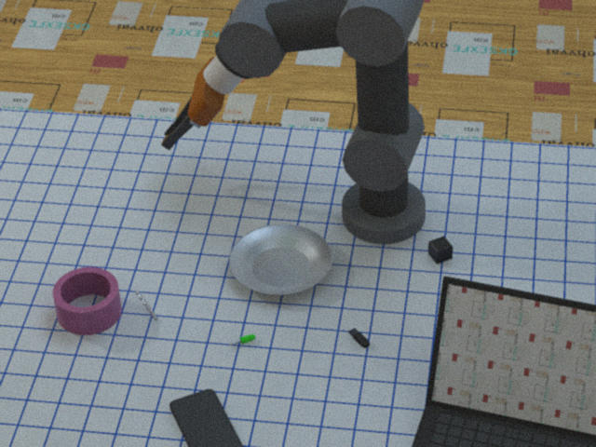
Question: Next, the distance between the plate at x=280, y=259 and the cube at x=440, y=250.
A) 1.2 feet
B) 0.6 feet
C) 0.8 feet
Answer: C)

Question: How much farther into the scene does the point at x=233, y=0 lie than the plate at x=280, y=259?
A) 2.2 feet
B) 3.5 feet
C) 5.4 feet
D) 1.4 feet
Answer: C)

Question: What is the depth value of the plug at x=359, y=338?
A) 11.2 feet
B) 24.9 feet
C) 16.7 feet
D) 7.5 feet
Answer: D)

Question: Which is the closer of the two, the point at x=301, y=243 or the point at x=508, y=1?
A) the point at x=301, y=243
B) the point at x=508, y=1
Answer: A)

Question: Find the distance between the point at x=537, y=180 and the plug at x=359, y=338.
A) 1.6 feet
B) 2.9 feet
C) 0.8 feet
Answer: A)

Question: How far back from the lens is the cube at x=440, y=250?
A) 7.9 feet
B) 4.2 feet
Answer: A)

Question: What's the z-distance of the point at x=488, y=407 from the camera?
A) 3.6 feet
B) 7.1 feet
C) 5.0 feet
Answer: B)

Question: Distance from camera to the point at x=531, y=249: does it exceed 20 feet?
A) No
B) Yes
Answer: A)

